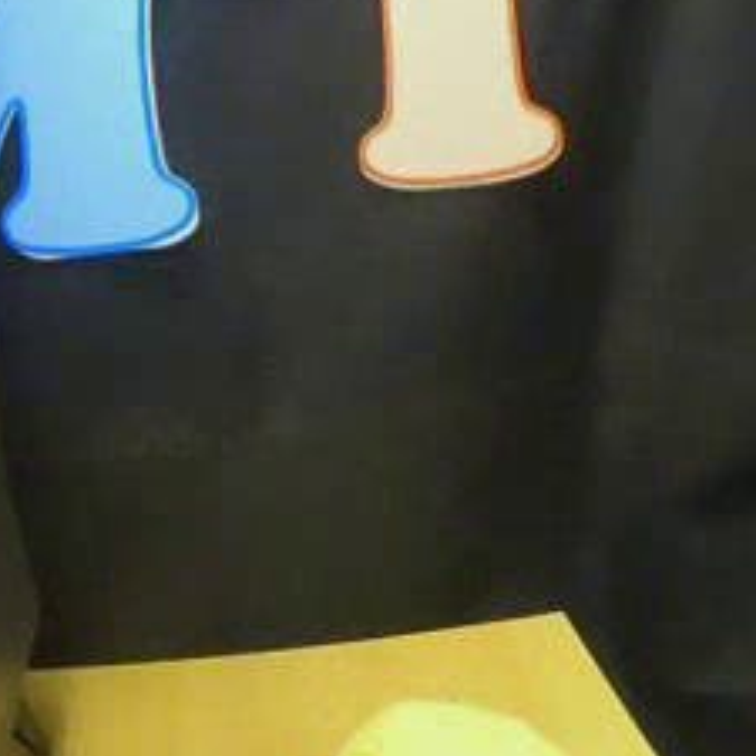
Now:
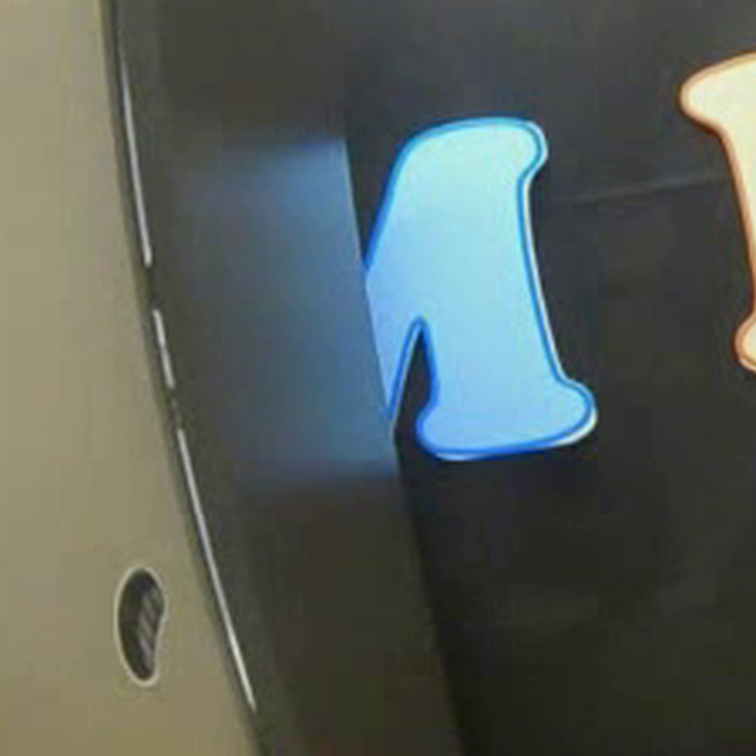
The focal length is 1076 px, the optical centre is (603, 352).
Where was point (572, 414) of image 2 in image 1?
[173, 216]
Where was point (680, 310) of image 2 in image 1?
[303, 111]
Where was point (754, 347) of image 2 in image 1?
[377, 157]
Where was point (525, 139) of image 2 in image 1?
out of view
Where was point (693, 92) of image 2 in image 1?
out of view
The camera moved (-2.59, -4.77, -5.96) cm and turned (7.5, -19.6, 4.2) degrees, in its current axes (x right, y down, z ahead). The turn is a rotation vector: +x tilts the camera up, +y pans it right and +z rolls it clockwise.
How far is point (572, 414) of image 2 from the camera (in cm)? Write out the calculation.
Same point in image 1: (173, 216)
Lens distortion: too large to triangulate
Depth by eye ≈ 85.2 cm
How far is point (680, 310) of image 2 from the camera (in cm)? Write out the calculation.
Same point in image 1: (303, 111)
Lens distortion: too large to triangulate
Depth by eye ≈ 87.4 cm
